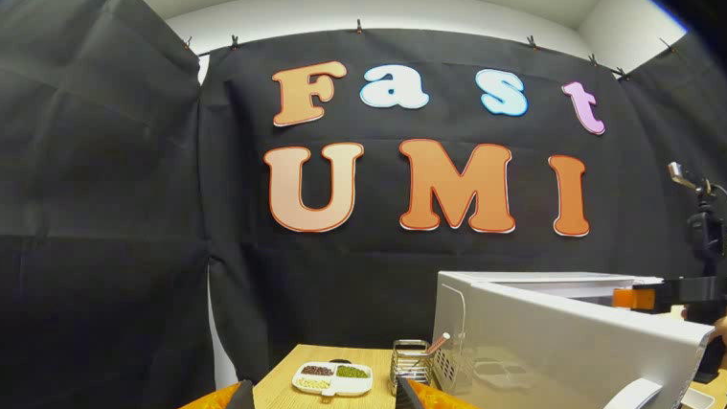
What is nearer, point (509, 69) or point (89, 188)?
point (89, 188)

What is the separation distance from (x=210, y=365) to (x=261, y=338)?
0.219m

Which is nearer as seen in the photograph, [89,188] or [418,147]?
[89,188]

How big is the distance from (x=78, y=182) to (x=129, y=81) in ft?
1.323

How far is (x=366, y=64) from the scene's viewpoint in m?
1.094

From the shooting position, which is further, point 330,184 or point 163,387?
point 330,184

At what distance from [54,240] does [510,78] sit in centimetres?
151.2

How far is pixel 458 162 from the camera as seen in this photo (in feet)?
3.172

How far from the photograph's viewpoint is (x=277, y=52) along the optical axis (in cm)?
112.8

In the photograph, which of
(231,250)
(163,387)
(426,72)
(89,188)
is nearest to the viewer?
(89,188)

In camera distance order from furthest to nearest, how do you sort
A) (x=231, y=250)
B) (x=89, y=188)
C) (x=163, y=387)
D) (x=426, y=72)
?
(x=426, y=72)
(x=231, y=250)
(x=163, y=387)
(x=89, y=188)

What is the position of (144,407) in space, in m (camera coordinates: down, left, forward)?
(0.561, 0.540, 0.452)

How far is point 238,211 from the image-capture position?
39.40 inches

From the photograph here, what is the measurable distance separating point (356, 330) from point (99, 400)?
0.787m

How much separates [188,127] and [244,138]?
8.44 inches

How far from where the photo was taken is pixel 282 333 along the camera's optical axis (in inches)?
37.34

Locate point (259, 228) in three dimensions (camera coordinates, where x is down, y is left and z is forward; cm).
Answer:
(8.6, 34.8, 97.8)

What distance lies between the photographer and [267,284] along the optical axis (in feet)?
3.133

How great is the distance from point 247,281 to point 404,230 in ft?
1.857

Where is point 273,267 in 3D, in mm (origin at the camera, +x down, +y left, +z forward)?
(232, 293, 948)

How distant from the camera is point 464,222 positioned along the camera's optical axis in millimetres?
927

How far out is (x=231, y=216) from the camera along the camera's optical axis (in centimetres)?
98.0

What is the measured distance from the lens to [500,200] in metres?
0.935
